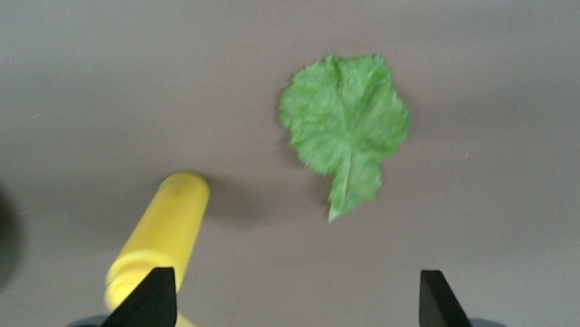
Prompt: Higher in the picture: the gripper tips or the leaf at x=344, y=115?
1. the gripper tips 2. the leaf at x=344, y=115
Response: 2. the leaf at x=344, y=115

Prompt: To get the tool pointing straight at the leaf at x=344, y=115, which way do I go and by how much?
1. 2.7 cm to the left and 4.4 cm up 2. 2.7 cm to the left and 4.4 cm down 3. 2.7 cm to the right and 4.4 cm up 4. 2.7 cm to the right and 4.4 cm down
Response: 3. 2.7 cm to the right and 4.4 cm up

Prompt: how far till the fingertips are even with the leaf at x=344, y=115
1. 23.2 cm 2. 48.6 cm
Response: 1. 23.2 cm

